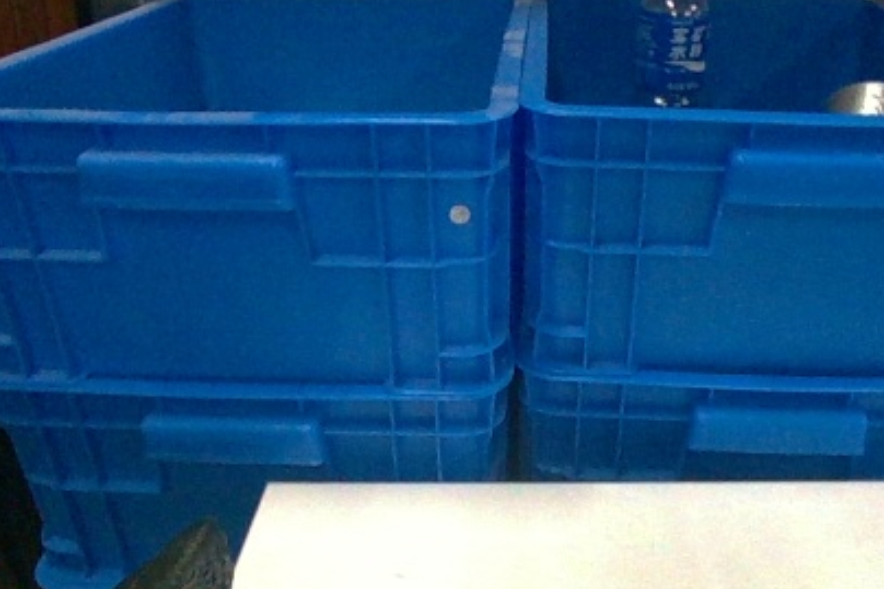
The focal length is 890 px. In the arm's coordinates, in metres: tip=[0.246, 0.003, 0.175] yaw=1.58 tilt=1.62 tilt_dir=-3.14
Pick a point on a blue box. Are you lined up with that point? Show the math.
Blue box: pixel (250, 189)
Where the gripper would land, going straight down: below the image
Offset right in the image ≈ -0.134 m
Offset up in the image ≈ 0.329 m
Image right, in the arm's axes = (cos(yaw), sin(yaw)) = (cos(1.58), sin(1.58)) = (-0.009, 1.000)
Image up, in the arm's axes = (-sin(yaw), cos(yaw)) = (-1.000, -0.009)
Move = offset right · image right + offset up · image up = -0.134 · (-0.009, 1.000) + 0.329 · (-1.000, -0.009) = (-0.328, -0.137) m
Target = tip + move = (0.246, 0.003) + (-0.328, -0.137) = (-0.082, -0.134) m
Length of the move = √((-0.328)² + (-0.137)²) = 0.355 m
Lined up (within 0.02 m)? 0.355 ≥ 0.02, so no
